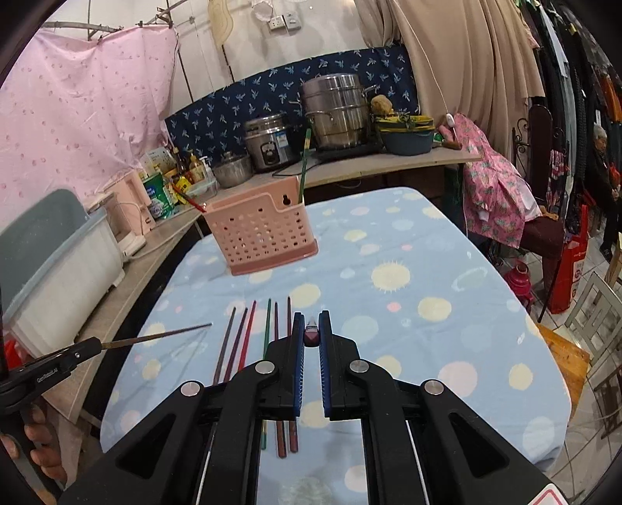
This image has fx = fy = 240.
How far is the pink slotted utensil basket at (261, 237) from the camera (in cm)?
47.4
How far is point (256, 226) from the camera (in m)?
0.43
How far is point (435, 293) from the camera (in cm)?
30.7
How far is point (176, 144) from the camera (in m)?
1.19
